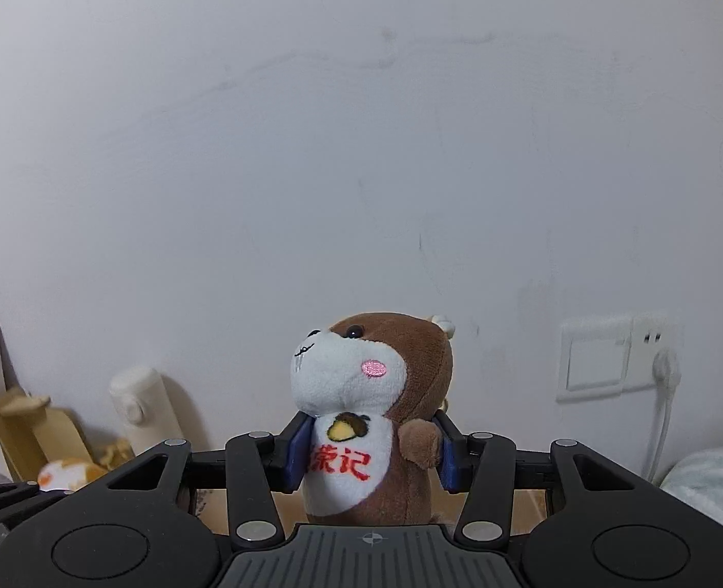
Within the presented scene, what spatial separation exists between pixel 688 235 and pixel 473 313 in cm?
27.6

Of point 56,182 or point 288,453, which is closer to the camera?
point 288,453

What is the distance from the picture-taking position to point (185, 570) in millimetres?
42

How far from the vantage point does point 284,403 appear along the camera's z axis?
392 millimetres

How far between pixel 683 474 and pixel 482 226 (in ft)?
1.181

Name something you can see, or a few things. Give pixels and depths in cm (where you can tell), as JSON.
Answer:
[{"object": "brown-and-white squirrel plush", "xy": [374, 407], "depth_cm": 11.9}, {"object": "plugged cable", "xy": [663, 375]}]

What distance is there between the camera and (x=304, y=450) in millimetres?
111

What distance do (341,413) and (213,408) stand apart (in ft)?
1.114

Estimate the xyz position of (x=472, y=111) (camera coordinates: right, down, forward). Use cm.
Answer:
(9.8, -16.7, 30.8)

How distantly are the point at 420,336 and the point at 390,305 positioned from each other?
22.4cm

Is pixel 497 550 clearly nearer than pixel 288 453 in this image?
Yes

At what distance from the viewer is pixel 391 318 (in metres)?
0.141

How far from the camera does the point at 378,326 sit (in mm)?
136

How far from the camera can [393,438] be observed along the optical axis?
115 mm

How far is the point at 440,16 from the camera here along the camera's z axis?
28.6 centimetres

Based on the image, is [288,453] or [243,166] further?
[243,166]

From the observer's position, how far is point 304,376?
0.124m

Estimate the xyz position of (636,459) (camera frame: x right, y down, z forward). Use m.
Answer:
(0.363, 0.209, 0.373)
